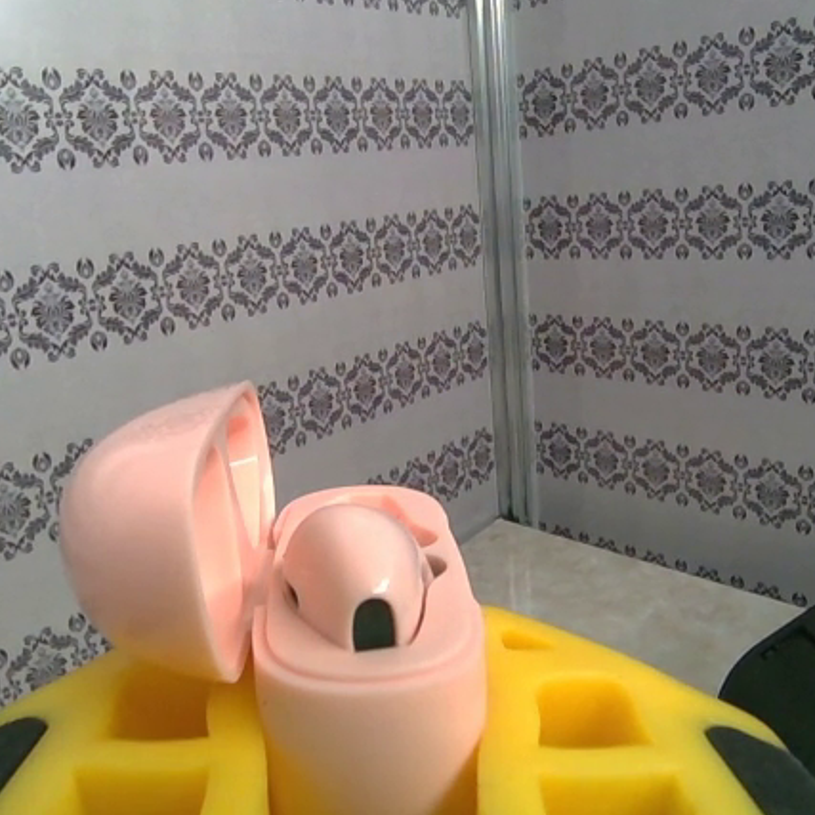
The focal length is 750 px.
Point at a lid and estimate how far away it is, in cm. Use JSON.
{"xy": [167, 506], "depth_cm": 6.1}
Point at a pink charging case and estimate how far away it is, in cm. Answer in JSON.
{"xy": [346, 596], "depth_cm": 6.1}
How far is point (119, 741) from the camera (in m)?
0.061
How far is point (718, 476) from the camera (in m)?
0.769
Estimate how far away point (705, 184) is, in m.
0.711
